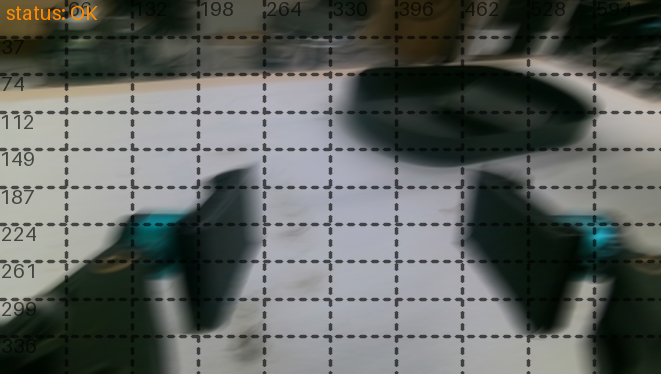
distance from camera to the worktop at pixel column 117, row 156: 250 mm
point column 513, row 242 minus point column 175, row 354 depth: -65 mm
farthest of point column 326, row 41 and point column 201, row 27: point column 201, row 27
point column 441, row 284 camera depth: 196 mm
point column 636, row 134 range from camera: 408 mm
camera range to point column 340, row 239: 214 mm
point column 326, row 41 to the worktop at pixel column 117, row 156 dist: 932 mm
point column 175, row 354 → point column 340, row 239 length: 108 mm
